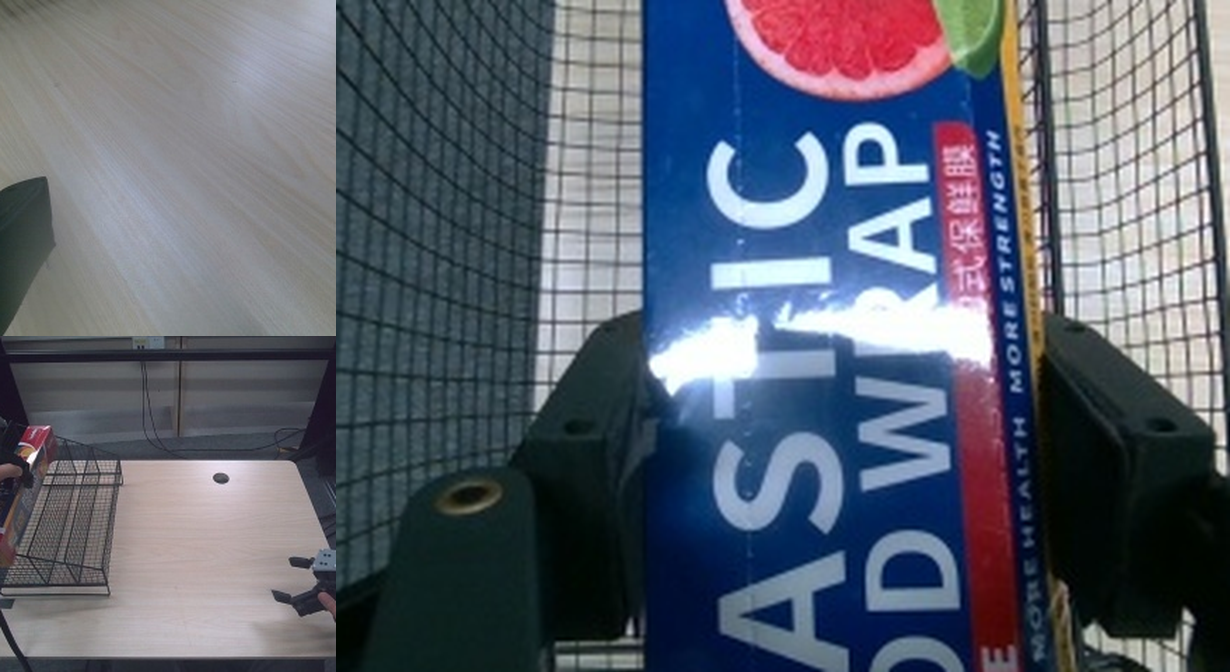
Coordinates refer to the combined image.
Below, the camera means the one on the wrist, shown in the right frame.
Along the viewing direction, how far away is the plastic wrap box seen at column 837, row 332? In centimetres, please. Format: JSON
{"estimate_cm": 7.9}
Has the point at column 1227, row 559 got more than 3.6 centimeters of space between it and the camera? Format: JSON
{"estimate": true}
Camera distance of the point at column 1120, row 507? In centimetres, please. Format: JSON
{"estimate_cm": 7.1}
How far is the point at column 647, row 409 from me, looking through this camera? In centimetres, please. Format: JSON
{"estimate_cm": 7.9}
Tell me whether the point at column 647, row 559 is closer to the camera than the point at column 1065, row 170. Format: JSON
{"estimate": true}
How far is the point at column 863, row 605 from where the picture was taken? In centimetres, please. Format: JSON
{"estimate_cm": 7.4}
